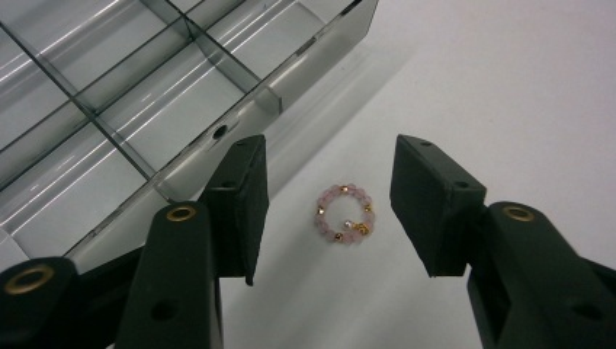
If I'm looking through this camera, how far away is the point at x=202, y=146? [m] 0.110 m.
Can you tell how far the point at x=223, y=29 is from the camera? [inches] 6.5 in.
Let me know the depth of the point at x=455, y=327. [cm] 13.2 cm.
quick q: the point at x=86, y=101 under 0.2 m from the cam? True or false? True.
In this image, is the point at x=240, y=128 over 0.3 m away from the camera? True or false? False.
